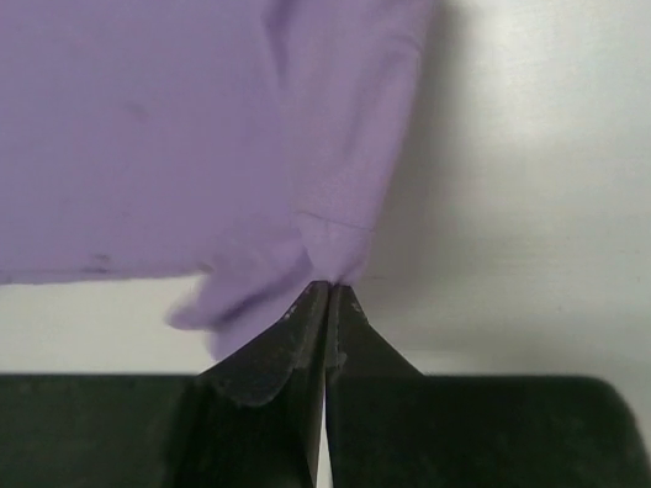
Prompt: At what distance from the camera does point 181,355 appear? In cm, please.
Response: 34.9 cm

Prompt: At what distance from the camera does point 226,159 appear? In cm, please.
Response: 31.2 cm

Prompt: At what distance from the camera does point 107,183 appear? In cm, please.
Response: 35.2 cm

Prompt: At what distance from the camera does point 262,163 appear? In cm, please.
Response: 30.2 cm

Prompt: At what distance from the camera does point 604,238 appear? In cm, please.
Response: 23.9 cm

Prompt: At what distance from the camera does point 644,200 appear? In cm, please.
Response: 23.1 cm

